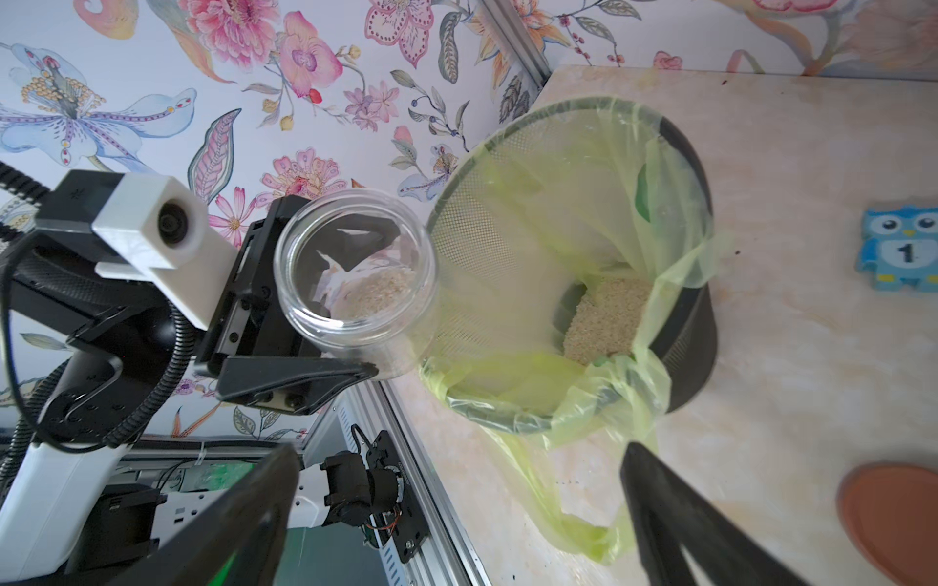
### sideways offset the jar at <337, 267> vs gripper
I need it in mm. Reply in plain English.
Close to 70 mm to the left.

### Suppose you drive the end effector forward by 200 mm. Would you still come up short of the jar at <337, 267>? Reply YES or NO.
NO

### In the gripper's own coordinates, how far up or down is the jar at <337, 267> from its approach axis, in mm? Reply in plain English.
A correction of 11 mm up.

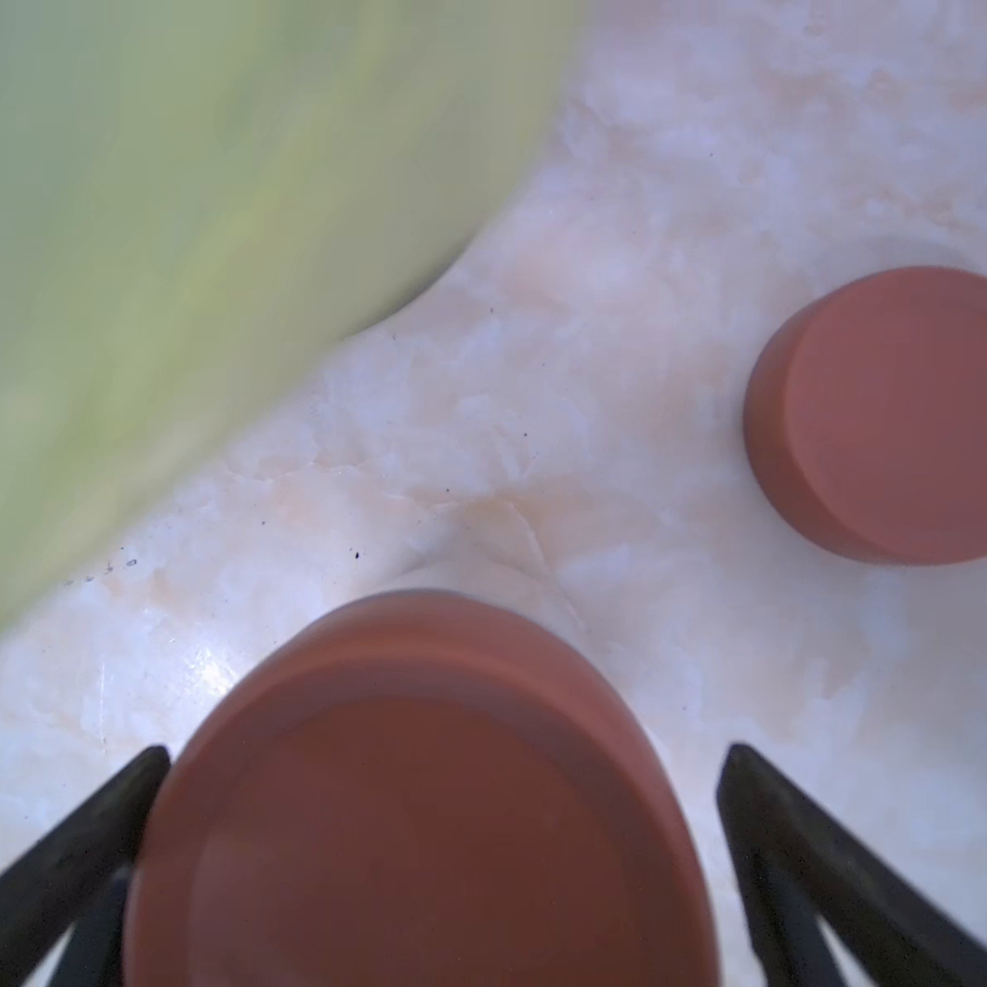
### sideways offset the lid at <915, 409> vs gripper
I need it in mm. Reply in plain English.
Close to 132 mm to the right.

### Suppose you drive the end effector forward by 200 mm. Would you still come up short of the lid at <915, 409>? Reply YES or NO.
NO

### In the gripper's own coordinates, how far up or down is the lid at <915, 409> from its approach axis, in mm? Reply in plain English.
A correction of 33 mm up.

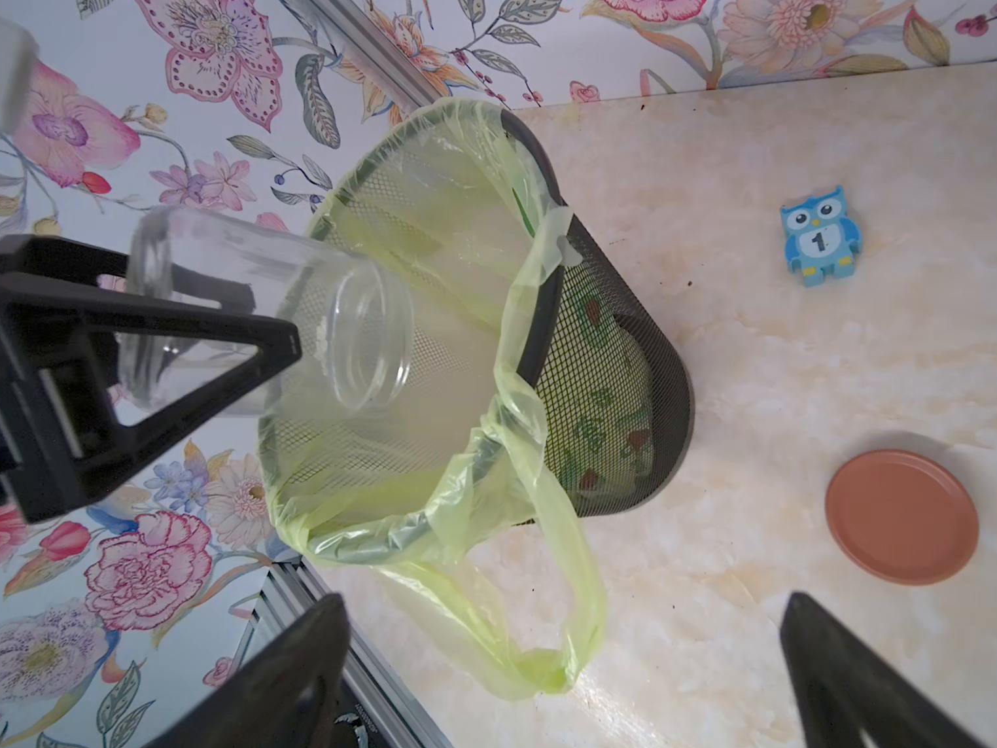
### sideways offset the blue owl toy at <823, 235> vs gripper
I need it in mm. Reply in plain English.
Close to 211 mm to the right.

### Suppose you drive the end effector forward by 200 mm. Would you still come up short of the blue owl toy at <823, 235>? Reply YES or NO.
YES

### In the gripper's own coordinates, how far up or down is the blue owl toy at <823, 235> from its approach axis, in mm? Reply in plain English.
A correction of 24 mm up.

